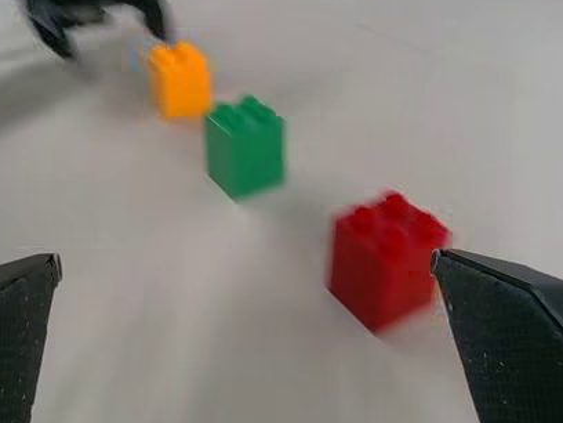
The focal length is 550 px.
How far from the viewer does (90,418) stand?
7.52 inches

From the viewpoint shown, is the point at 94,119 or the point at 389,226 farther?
the point at 94,119

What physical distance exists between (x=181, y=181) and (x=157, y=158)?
0.109 ft

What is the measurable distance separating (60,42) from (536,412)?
41.4cm

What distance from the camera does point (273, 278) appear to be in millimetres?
251

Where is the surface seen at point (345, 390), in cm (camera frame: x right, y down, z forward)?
(2.3, 6.6, 20.3)

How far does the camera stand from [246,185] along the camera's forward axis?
30.3cm

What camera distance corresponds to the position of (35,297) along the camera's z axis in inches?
3.43

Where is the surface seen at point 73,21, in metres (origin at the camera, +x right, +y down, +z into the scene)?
(-0.159, -0.146, 0.405)

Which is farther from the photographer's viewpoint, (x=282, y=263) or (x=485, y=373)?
(x=282, y=263)

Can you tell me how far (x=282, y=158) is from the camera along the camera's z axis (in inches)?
12.02

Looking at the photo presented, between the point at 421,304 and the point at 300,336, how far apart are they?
5.2 centimetres

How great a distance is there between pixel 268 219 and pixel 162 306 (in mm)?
80

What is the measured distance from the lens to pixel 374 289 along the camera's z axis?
0.214 meters

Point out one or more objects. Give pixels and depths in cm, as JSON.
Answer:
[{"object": "red cube", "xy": [388, 257], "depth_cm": 20.5}]

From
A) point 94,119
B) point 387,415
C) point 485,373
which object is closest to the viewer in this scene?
point 485,373

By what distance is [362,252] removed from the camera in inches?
8.40

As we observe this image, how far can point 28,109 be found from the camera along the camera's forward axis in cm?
40.1
